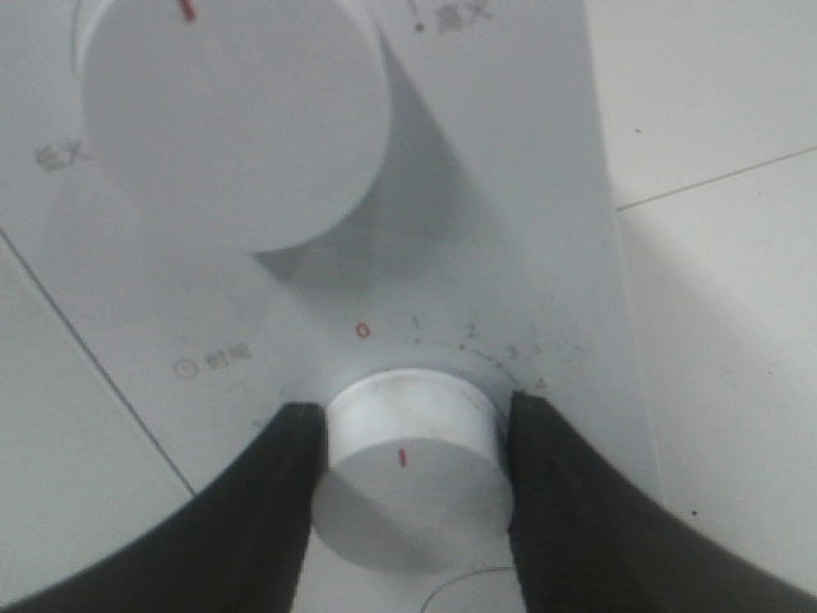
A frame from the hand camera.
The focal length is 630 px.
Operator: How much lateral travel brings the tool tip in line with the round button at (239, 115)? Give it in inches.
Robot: left 0.8
